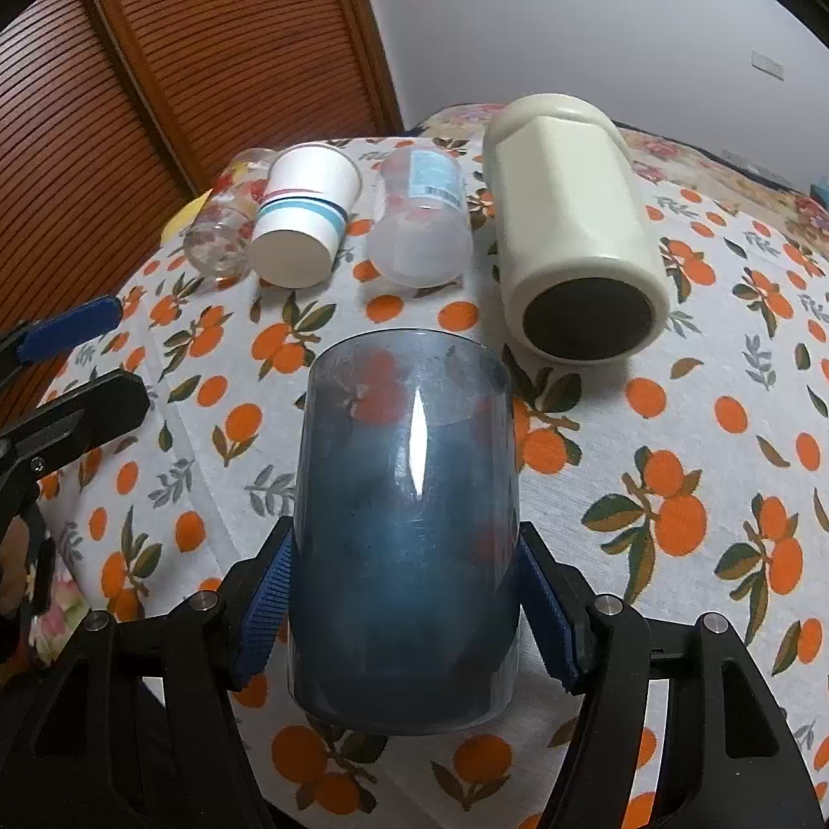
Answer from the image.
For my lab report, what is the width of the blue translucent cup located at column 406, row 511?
5.8 centimetres.
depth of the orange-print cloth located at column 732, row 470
12.7 centimetres.
